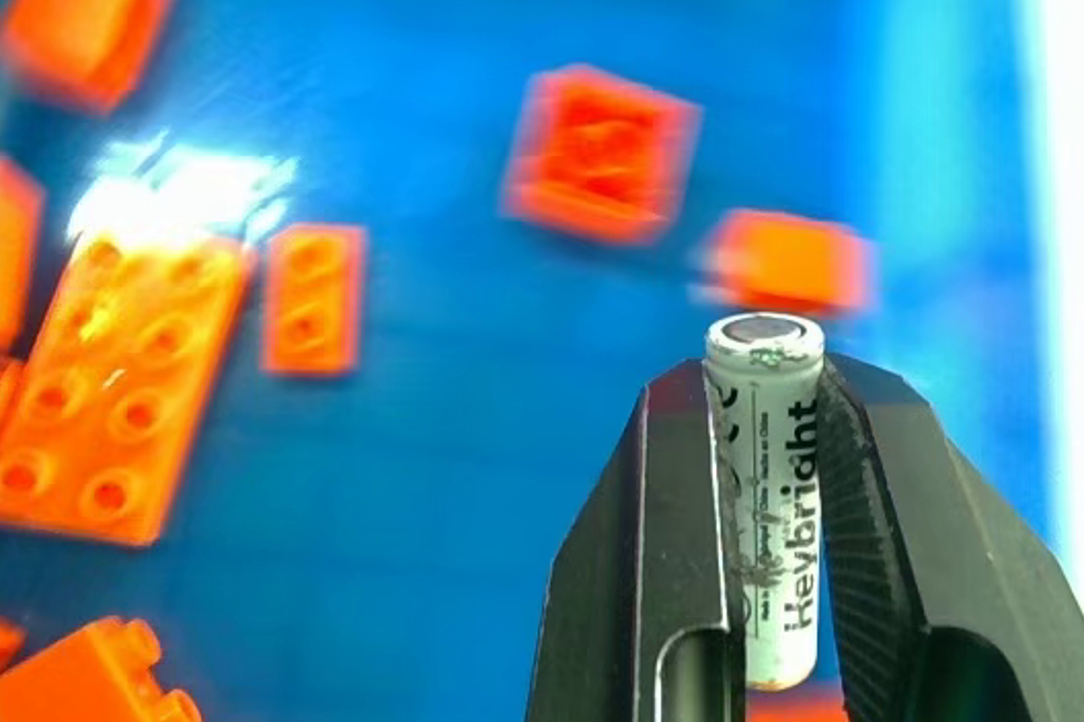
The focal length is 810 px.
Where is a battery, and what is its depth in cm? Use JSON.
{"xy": [775, 507], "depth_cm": 10.0}
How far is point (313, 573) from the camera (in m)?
0.16
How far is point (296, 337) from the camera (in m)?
0.17
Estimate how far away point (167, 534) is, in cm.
15.8
